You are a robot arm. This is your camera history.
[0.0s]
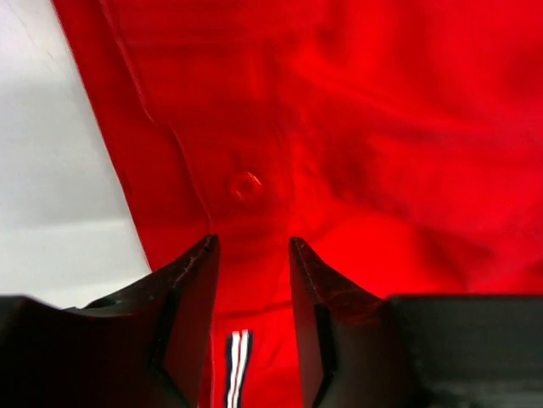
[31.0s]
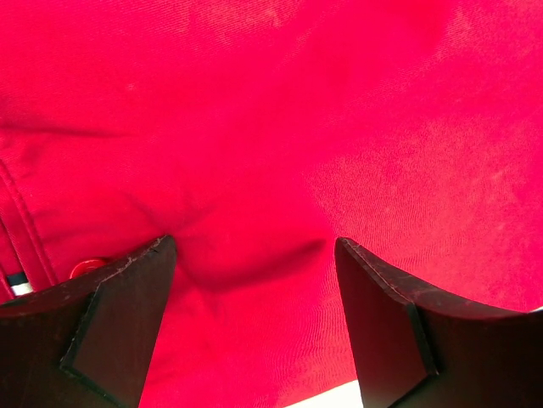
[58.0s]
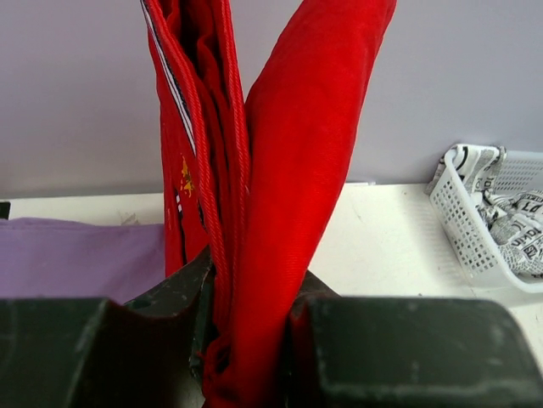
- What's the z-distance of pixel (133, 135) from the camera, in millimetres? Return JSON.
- {"result_mm": 421}
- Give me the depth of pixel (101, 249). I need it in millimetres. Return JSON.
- {"result_mm": 419}
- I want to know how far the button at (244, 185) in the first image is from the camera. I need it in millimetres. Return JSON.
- {"result_mm": 152}
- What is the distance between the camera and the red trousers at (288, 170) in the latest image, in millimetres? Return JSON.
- {"result_mm": 92}
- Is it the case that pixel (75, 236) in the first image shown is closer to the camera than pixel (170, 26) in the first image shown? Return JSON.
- {"result": false}
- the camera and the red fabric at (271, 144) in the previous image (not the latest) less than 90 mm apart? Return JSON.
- {"result": false}
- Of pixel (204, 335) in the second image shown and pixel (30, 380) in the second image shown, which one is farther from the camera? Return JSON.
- {"result": "pixel (204, 335) in the second image shown"}
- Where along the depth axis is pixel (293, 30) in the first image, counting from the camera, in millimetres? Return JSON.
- {"result_mm": 124}
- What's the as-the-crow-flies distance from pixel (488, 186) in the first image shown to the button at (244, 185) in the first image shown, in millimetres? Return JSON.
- {"result_mm": 135}
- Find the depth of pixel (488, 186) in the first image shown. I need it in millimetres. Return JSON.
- {"result_mm": 181}
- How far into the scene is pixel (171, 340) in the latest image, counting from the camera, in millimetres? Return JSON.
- {"result_mm": 61}
